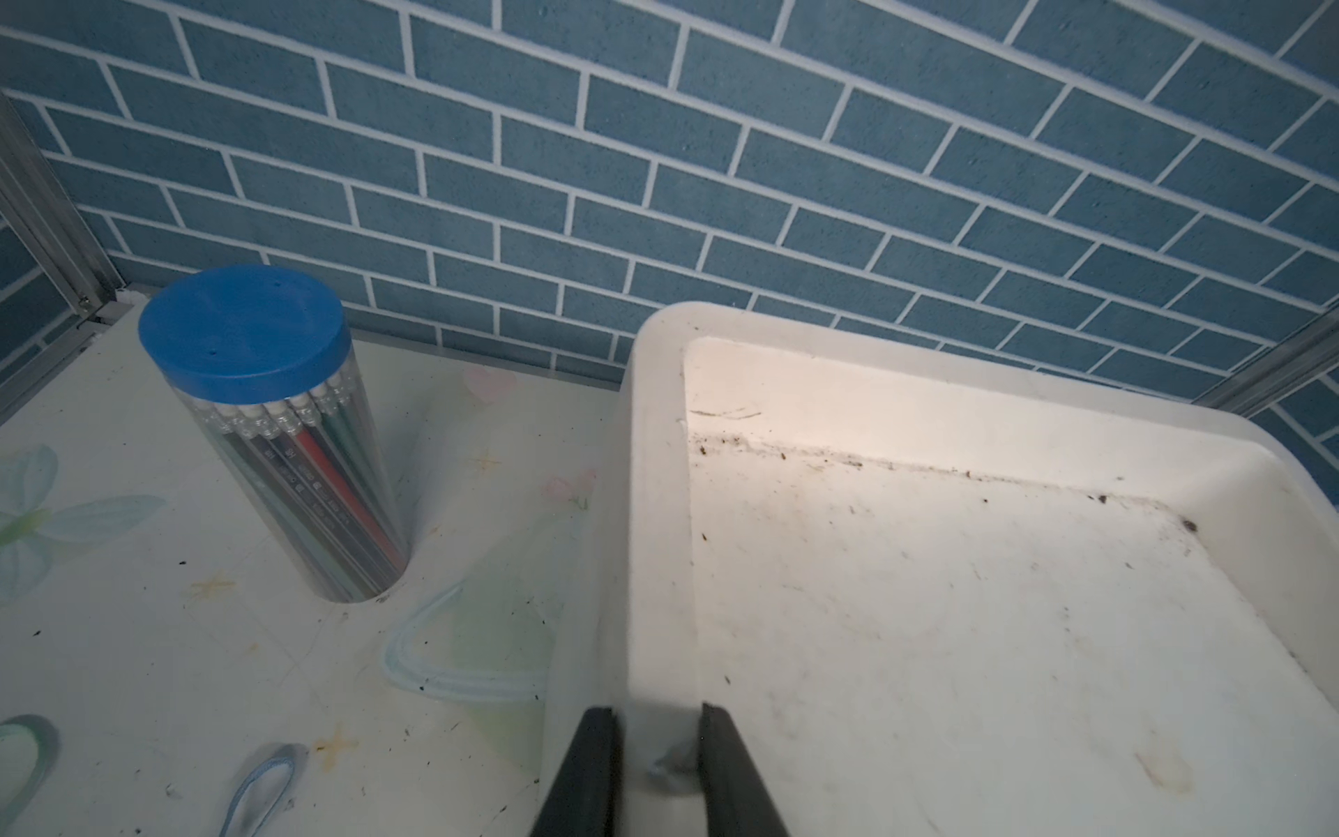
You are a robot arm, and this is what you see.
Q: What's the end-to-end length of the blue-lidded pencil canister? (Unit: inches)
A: 7.9
